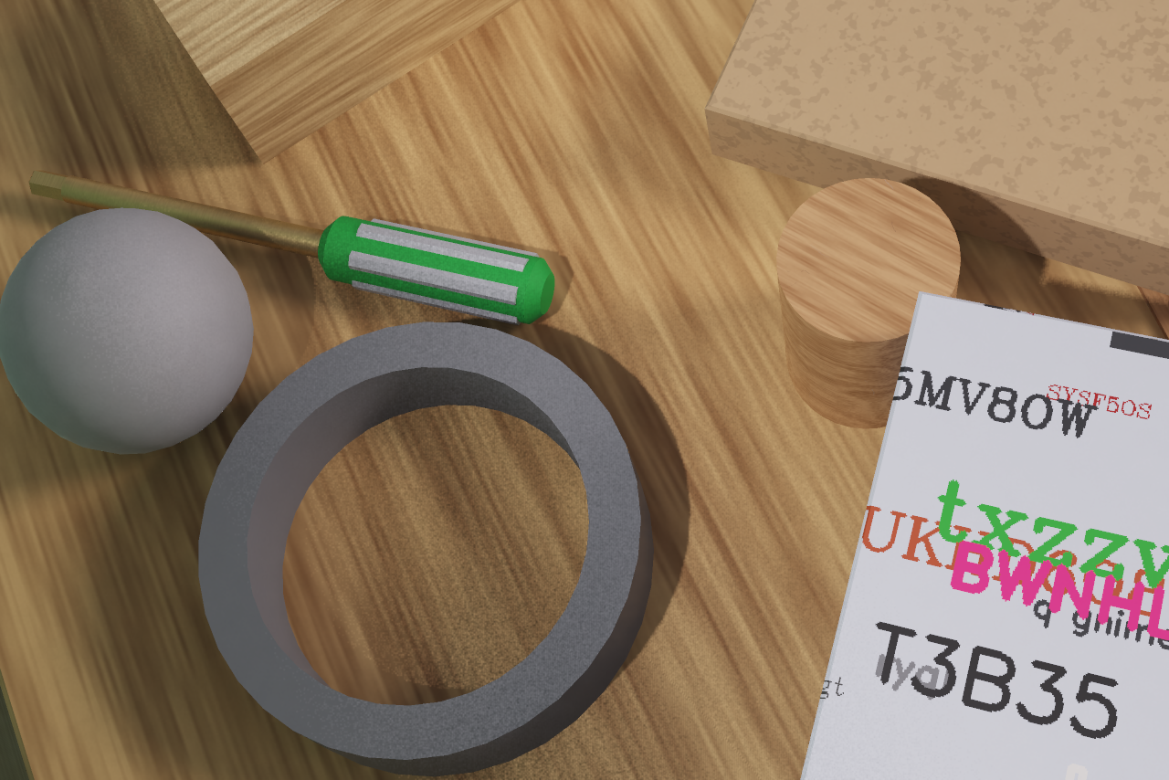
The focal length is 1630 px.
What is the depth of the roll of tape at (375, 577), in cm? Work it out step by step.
Physical size ≈ 9.7 cm
Edges: (222, 654), (628, 451)
Size in the image = √((628 − 222)² + (654 − 451)²) = 454 px
Depth = focal length × physical size / size in the image = 1630 × 9.7 / 454 = 34.8 cm
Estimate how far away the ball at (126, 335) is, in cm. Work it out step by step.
Physical size ≈ 5.5 cm
Edges: (126, 208), (126, 453)
Size in the image = 453 − 208 = 245 px
Depth = focal length × physical size / size in the image = 1630 × 5.5 / 245 = 36.6 cm
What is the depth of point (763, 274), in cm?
38.8
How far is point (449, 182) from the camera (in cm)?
41.0
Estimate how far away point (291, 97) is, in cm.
40.6
